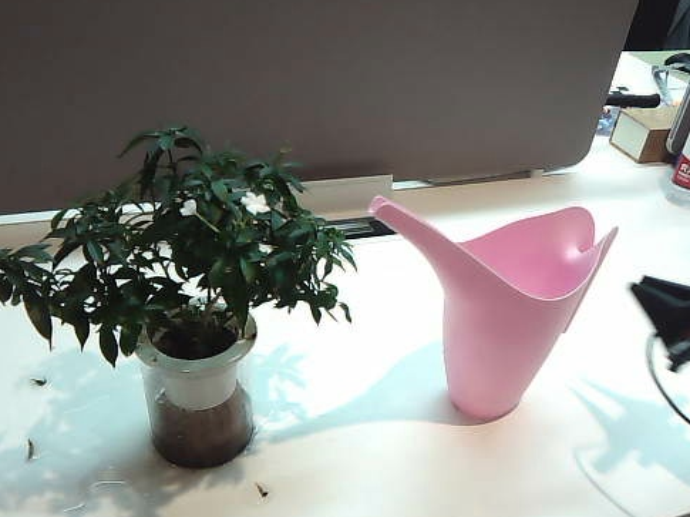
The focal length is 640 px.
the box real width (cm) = 12
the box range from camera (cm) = 133
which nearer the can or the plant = plant
